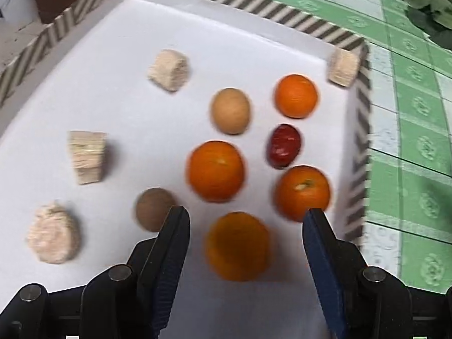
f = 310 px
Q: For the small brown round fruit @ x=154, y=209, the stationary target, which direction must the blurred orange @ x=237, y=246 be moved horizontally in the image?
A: left
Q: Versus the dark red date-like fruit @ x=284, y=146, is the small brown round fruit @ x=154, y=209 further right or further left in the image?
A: left
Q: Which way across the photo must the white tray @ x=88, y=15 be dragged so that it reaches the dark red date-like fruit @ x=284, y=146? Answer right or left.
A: right
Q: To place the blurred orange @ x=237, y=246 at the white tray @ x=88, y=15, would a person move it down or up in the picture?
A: up
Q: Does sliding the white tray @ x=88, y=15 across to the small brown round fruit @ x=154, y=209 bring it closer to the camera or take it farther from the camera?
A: closer
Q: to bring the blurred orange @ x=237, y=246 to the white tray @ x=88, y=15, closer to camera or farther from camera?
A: farther
